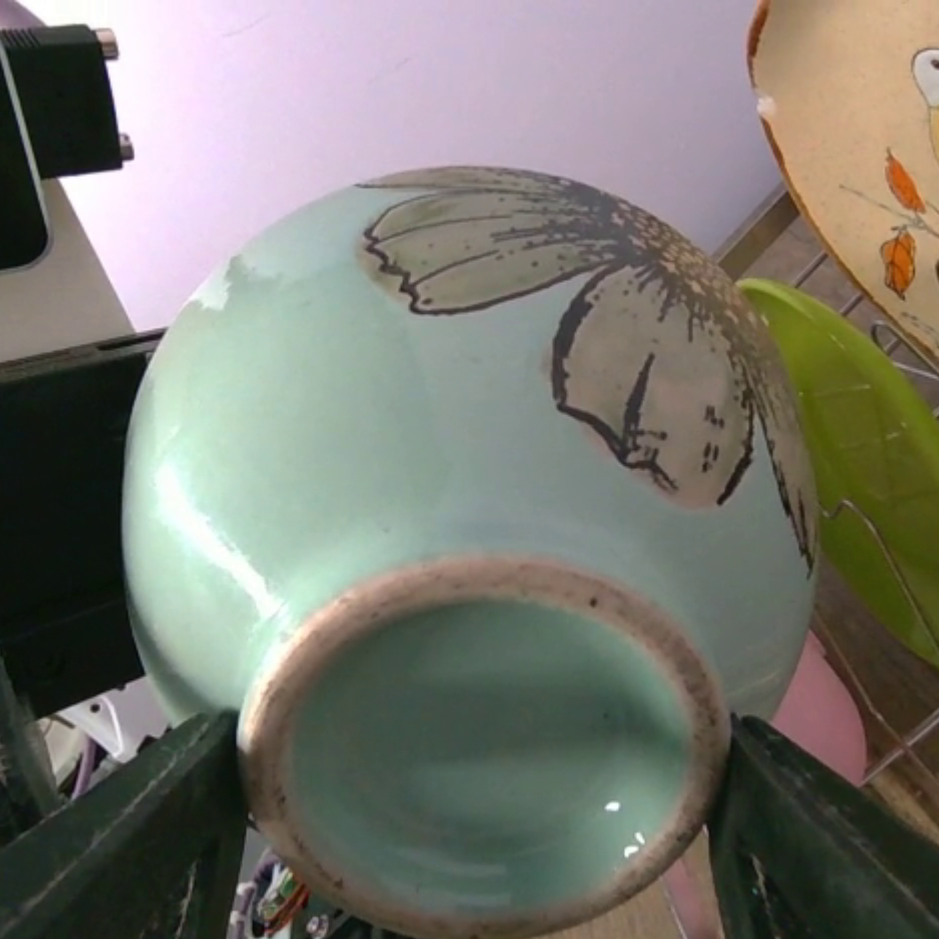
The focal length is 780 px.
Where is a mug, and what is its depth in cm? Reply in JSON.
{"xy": [471, 509], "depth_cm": 7.8}
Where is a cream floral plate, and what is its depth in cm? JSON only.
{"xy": [937, 129], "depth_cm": 24.9}
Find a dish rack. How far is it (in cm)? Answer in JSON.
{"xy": [905, 745], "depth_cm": 25.3}
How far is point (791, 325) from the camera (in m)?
0.24
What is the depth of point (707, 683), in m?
0.08
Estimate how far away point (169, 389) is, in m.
0.10
